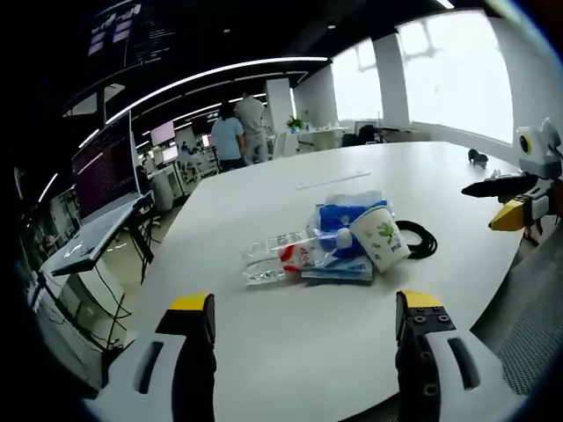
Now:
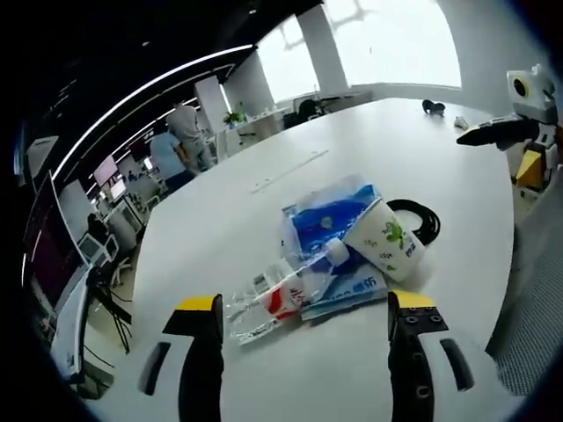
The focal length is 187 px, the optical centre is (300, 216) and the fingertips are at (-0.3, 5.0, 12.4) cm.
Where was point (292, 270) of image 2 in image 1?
[307, 237]
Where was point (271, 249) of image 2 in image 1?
[298, 226]
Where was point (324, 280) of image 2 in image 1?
[327, 254]
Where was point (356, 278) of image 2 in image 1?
[352, 263]
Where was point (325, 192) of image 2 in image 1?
[350, 197]
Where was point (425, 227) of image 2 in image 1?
[423, 245]
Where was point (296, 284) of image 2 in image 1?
[307, 246]
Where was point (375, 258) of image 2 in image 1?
[368, 247]
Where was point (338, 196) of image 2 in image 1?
[359, 203]
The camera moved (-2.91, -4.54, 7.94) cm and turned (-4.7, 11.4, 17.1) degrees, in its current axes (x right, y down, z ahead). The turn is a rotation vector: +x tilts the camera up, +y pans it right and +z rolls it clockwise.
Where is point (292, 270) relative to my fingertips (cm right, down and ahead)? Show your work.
In image 1: (307, 237)
Lens distortion: small
With the camera's turn undone = (307, 237) rotated by (4.7, -11.4, -17.1) degrees = (274, 224)
Parallax in y = 224 - 270 = -46 px
Pixels from centre = 224 - 216 = 8 px
Depth = (focal length * move down - pixels from centre * move ahead) / parallax = (187 * (-4.54) - 8 * 7.94) / (-46) = (-848.98 - 63.52) / (-46) = -912.5 / (-46) = 19.8 cm
Right of the camera ≈ -0.8 cm
Down from the camera ≈ 5.9 cm
From the fingertips = (right, down, depth) - fingertips = (-0.8, 5.9, 19.8) - (-0.3, 5.0, 12.4) = (-0.5, 0.9, 7.4) cm
Between the fingers? no
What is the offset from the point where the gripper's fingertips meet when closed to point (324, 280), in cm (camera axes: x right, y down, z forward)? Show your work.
In image 1: (327, 254)
Lens distortion: too large to triangulate
Depth by eye ≈ 21.2 cm
Right of the camera ≈ 2.9 cm
Down from the camera ≈ 7.7 cm
From the fingertips = (right, down, depth) - fingertips = (2.9, 7.7, 21.2) - (-0.3, 5.0, 12.4) = (3.2, 2.7, 8.8) cm
Between the fingers? no
